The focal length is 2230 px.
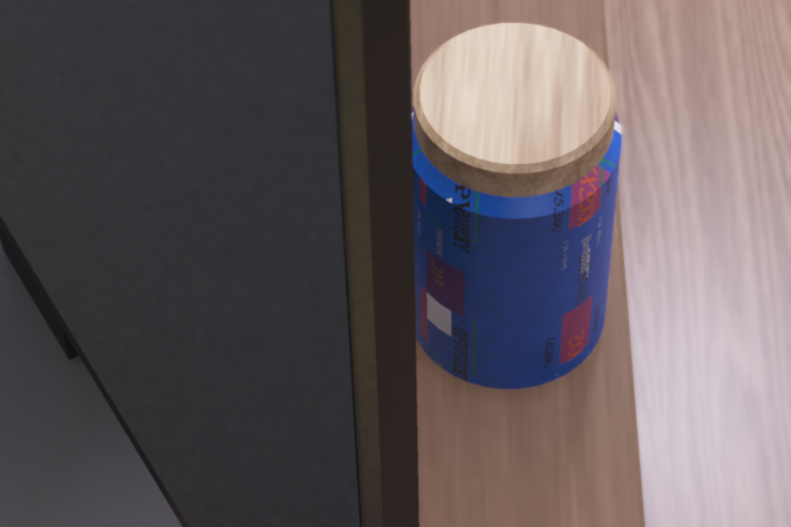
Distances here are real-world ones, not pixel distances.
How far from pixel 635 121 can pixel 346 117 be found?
4.492 feet

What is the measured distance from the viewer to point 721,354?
156.1 cm

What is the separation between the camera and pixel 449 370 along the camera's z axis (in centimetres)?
75.1

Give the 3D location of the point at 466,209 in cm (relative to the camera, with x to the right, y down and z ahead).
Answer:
(2.2, -1.6, 67.9)

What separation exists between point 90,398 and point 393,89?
427mm

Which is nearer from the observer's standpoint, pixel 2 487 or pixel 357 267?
pixel 357 267

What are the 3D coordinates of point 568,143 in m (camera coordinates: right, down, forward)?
(0.052, -0.036, 0.668)

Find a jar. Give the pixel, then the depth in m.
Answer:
(513, 203), 0.676 m

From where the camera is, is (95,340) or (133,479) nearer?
(95,340)

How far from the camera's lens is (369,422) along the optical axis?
0.41m

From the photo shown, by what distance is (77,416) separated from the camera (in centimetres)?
73.8

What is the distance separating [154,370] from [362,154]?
235mm

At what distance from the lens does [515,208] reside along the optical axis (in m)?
0.68

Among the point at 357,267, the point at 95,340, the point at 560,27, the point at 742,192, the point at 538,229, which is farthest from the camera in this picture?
the point at 742,192

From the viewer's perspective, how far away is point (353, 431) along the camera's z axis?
0.41 metres

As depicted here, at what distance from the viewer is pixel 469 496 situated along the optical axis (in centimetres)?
72.9

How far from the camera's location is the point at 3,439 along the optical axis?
73.2 centimetres

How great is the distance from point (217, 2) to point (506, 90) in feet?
1.02
